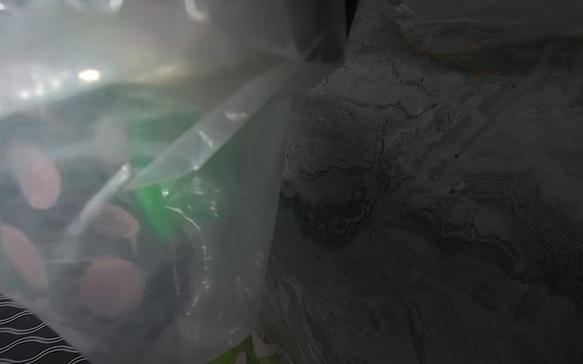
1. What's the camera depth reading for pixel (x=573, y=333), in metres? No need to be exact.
0.15 meters
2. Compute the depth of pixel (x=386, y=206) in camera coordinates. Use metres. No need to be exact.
0.26 meters
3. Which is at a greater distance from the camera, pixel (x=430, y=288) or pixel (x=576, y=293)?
pixel (x=430, y=288)
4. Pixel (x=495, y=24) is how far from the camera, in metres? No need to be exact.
0.20 meters
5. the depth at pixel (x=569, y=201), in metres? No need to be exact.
0.16 meters
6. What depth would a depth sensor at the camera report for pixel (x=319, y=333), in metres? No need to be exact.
0.32 meters
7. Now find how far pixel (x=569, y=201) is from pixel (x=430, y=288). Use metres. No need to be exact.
0.10 meters
